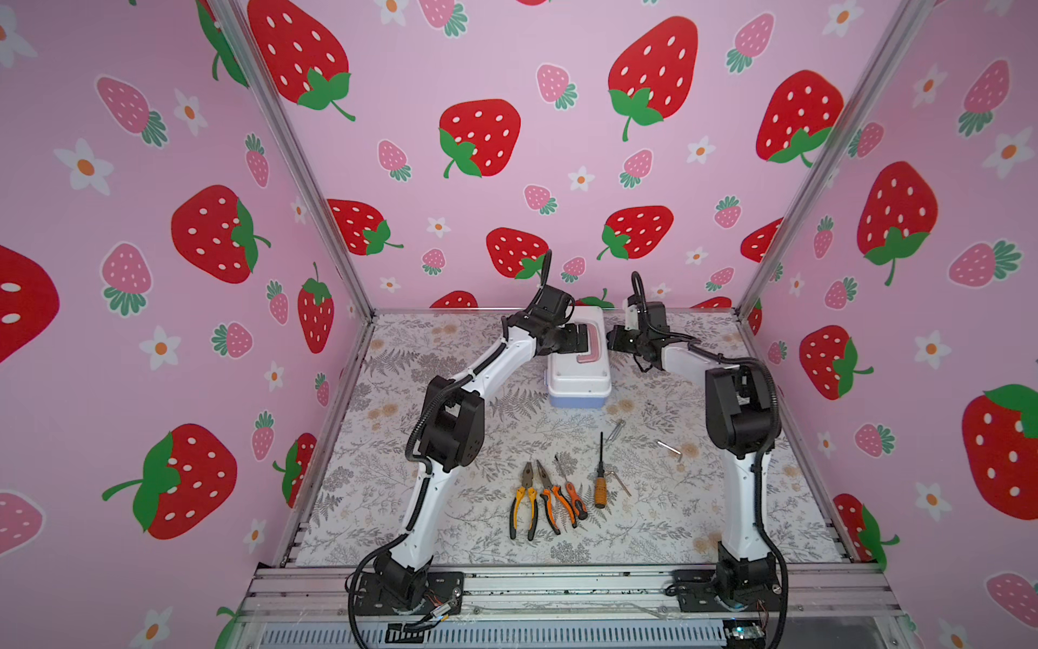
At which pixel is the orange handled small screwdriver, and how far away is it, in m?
(579, 507), 0.840 m
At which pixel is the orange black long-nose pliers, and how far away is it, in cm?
(547, 494), 86.9 cm
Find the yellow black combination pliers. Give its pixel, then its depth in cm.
(528, 472), 90.2 cm
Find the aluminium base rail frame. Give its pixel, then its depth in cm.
(840, 608), 74.1 cm
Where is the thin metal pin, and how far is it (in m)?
(613, 473), 0.908 m
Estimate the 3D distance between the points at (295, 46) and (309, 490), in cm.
92.7
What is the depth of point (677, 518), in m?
0.849
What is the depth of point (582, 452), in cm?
94.5
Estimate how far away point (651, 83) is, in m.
0.803
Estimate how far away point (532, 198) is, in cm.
99.7
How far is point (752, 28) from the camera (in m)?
0.733
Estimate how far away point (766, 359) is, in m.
1.170
